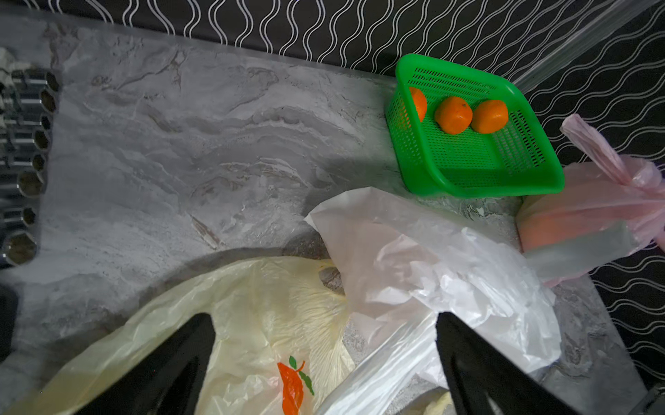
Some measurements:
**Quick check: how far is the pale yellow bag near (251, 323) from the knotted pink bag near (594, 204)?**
615 millimetres

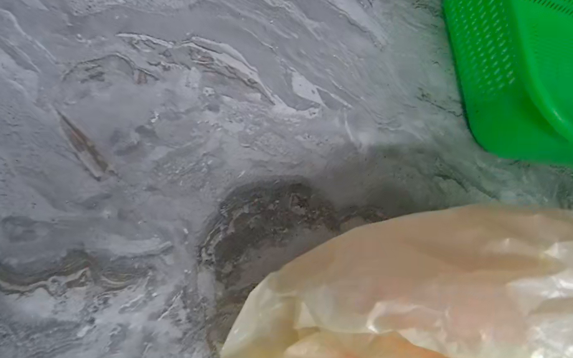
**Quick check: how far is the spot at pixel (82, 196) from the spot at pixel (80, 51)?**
104 millimetres

